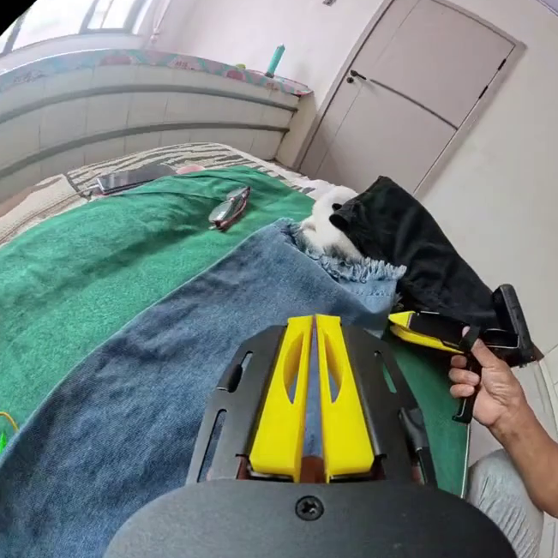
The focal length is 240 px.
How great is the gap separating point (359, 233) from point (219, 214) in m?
0.255

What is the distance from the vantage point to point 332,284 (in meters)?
0.340

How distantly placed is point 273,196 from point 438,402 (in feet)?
1.835

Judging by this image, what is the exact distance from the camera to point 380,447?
0.054 m

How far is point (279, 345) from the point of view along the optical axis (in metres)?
0.101

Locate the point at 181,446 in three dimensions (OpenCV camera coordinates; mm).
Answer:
(-88, 133, 163)

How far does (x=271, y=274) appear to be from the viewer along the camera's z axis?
0.351 metres

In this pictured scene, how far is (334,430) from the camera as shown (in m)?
0.062

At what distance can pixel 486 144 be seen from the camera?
4.264 ft

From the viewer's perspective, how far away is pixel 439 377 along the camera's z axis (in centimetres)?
32.1

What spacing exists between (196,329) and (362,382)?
216 mm

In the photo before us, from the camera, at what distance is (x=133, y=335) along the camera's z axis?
0.225 m

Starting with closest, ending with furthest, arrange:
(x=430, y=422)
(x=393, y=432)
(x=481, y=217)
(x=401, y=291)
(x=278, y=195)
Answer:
(x=393, y=432) → (x=430, y=422) → (x=401, y=291) → (x=278, y=195) → (x=481, y=217)

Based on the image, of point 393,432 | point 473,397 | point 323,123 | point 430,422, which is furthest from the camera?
point 323,123

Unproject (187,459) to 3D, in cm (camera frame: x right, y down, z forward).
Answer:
(-8.3, 14.3, 15.7)

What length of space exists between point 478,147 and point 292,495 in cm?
230.0

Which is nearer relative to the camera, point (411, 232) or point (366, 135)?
point (411, 232)

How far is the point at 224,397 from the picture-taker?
77 mm

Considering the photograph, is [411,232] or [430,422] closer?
[430,422]

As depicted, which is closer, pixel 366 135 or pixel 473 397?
pixel 473 397

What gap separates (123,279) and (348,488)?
341mm

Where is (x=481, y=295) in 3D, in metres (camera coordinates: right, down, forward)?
(0.473, 0.019, 0.440)

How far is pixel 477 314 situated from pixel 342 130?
6.574 ft
